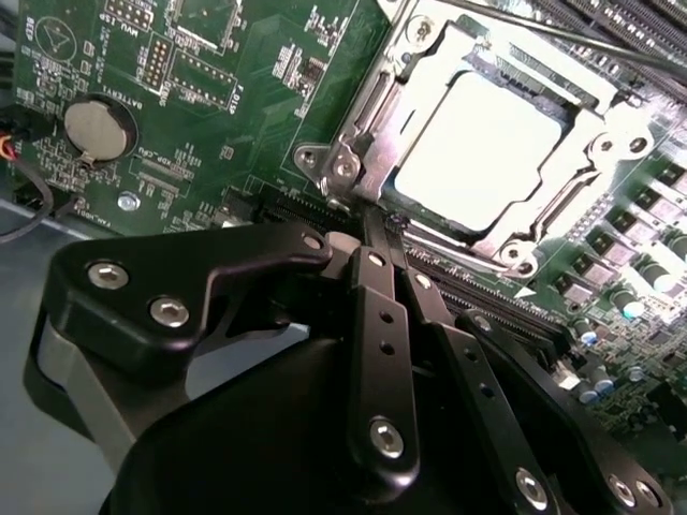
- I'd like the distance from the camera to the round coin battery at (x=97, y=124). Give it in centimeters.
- Approx. 13.7 centimeters.
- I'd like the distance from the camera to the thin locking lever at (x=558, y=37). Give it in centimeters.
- Approx. 12.1 centimeters.
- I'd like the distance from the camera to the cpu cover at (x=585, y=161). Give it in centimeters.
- Approx. 14.1 centimeters.
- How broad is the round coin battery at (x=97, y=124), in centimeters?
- Approx. 2.3 centimeters.
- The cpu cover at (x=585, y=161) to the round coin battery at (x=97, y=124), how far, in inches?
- Approx. 6.4 inches.
